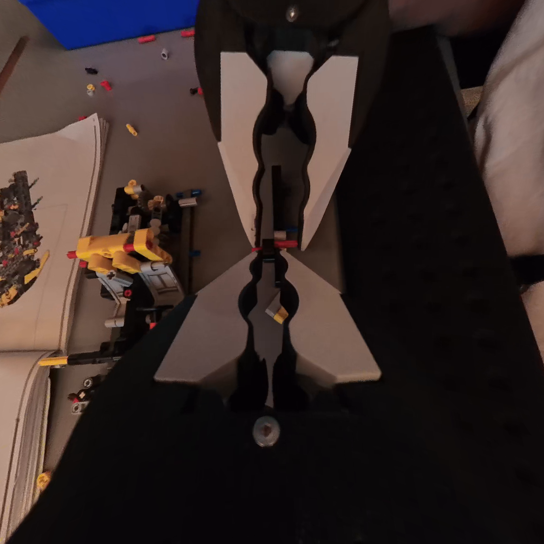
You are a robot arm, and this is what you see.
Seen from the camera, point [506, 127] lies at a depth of 18 centimeters.
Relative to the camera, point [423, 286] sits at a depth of 15 centimeters.
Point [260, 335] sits 18 centimeters from the camera.
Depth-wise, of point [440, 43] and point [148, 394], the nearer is point [148, 394].
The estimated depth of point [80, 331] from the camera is 20 centimeters.
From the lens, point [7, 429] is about 17 centimeters away.
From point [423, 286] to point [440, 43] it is 25 centimeters.
